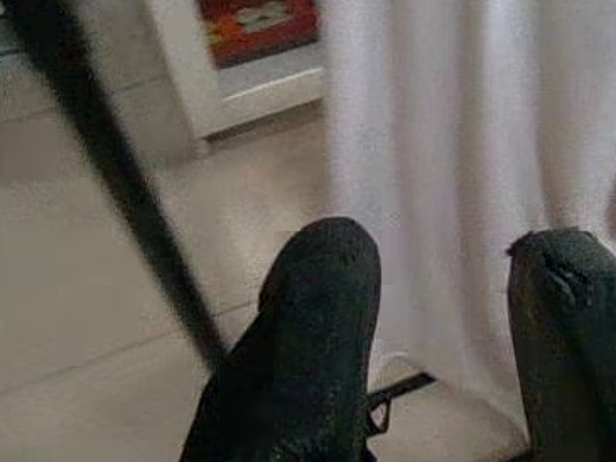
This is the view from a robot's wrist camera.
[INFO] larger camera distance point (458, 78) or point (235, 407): Point (458, 78)
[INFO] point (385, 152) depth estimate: 0.516m
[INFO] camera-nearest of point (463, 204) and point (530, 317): Point (530, 317)
